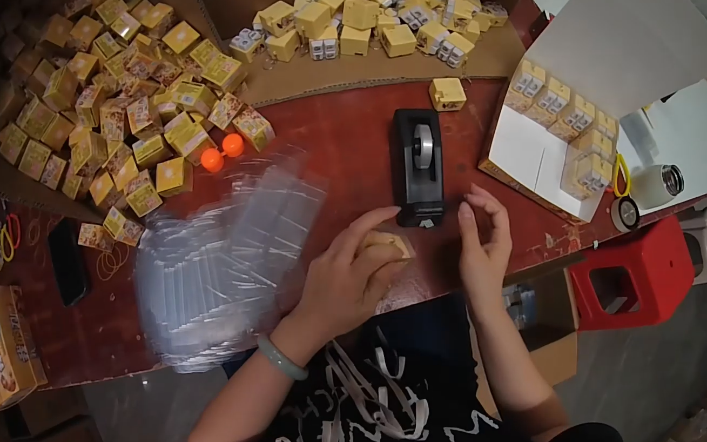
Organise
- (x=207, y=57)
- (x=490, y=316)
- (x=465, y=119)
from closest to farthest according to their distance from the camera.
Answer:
1. (x=490, y=316)
2. (x=207, y=57)
3. (x=465, y=119)

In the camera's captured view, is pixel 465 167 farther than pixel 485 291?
Yes

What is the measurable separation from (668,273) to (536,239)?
2.175 feet

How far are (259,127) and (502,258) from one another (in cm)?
35.3

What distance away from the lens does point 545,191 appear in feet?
1.514

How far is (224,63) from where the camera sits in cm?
41.7

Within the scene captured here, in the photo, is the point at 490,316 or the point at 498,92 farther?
the point at 498,92

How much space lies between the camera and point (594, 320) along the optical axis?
0.871 metres

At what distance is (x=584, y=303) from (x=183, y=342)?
1161mm

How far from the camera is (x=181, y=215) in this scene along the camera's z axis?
1.419 feet

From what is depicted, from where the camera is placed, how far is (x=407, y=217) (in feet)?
1.461

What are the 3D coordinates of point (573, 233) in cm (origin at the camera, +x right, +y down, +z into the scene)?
(36.2, 1.1, 46.0)

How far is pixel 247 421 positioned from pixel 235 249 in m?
0.222

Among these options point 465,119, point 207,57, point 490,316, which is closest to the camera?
point 490,316

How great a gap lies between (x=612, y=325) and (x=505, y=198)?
78.1 cm

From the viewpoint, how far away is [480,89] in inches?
19.98

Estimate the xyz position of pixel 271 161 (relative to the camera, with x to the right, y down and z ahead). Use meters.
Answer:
(-0.119, -0.087, 0.465)

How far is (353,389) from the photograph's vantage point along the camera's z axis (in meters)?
0.368

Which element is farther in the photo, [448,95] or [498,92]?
[498,92]

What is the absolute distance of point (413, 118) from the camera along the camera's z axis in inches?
16.43

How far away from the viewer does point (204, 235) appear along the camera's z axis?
42.4 centimetres

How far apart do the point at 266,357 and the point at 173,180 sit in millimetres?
283

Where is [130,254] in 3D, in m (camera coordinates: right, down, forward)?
(-0.353, 0.040, 0.434)
